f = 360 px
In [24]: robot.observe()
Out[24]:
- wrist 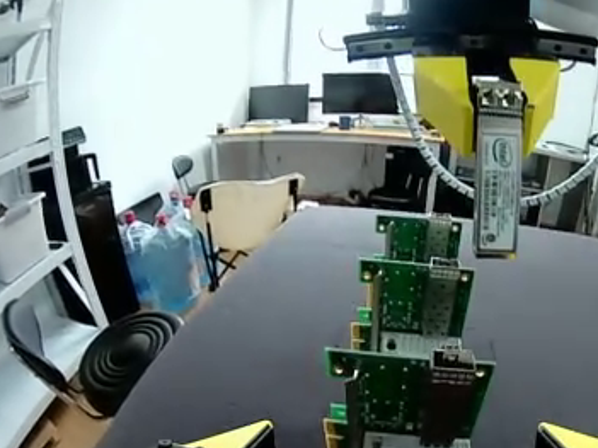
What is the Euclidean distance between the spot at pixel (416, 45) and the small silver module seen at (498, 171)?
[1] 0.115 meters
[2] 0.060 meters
[1] 0.115 meters
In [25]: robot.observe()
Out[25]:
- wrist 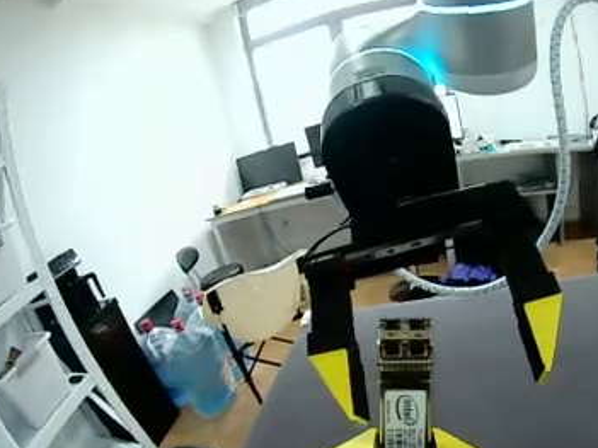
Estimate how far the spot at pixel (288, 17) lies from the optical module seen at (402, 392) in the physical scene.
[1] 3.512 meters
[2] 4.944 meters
[1] 3.512 meters
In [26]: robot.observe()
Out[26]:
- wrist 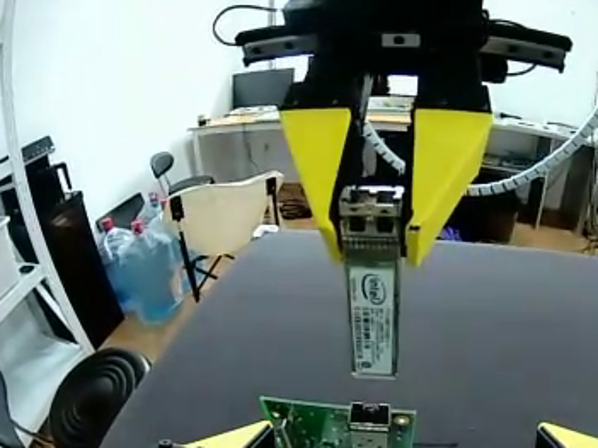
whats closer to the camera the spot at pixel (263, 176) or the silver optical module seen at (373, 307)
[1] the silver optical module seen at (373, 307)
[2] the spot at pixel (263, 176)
[1] the silver optical module seen at (373, 307)
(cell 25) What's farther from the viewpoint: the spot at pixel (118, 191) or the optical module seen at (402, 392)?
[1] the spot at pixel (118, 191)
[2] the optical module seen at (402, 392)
[1] the spot at pixel (118, 191)
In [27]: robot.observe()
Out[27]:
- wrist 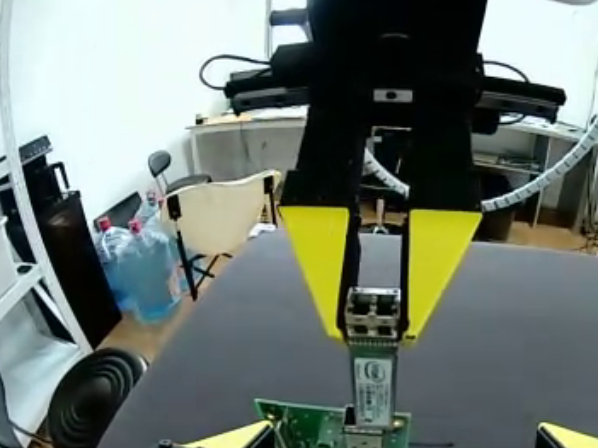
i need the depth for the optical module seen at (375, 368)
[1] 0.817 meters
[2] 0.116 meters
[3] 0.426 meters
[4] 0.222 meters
[2] 0.116 meters
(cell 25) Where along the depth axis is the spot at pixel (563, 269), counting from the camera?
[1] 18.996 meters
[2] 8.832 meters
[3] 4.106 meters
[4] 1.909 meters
[4] 1.909 meters
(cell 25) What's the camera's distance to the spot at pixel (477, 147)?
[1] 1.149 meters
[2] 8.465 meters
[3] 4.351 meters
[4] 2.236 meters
[4] 2.236 meters
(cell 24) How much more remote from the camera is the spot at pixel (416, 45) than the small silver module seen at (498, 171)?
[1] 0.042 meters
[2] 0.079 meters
[2] 0.079 meters
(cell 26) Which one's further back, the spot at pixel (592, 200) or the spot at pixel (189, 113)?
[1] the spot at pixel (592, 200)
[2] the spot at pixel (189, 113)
[2] the spot at pixel (189, 113)
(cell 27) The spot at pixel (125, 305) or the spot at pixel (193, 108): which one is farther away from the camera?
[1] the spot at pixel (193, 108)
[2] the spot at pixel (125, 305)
[1] the spot at pixel (193, 108)
